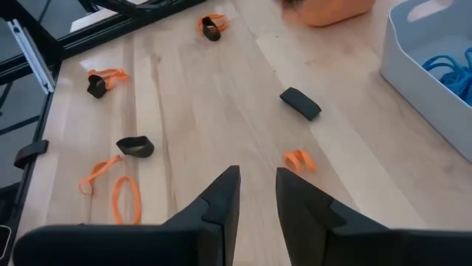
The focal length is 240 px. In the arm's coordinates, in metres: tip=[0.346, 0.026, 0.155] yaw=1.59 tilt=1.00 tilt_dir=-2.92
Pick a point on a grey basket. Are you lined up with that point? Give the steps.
Grey basket: at (433, 36)
Spot straight below the gripper: (296, 243)
Offset right in the picture ≈ 0.213 m
Offset up in the picture ≈ 0.242 m
Picture right, in the arm's axes = (cos(yaw), sin(yaw)) = (cos(1.59), sin(1.59)) = (-0.019, 1.000)
Picture up, in the arm's axes = (-sin(yaw), cos(yaw)) = (-1.000, -0.019)
Move = offset right × picture right + offset up × picture up = 0.213 × (-0.019, 1.000) + 0.242 × (-1.000, -0.019) = (-0.246, 0.208) m
Goal = tip + move = (0.346, 0.026) + (-0.246, 0.208) = (0.100, 0.234) m
Distance to move = √((-0.246)² + 0.208²) = 0.322 m
Lined up (within 0.02 m)? 0.322 ≥ 0.02, so no
